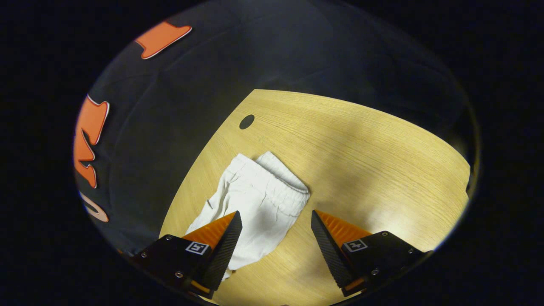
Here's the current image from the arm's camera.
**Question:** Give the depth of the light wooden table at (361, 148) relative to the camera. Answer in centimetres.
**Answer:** Around 17.4 centimetres

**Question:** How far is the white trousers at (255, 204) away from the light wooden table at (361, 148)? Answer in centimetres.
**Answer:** Around 19.6 centimetres

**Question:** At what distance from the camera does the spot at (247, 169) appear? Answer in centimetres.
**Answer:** Around 23.7 centimetres

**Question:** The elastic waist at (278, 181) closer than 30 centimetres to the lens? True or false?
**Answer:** True

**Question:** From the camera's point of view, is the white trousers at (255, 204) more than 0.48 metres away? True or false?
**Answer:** False

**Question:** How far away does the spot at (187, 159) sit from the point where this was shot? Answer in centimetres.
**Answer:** Around 44.3 centimetres

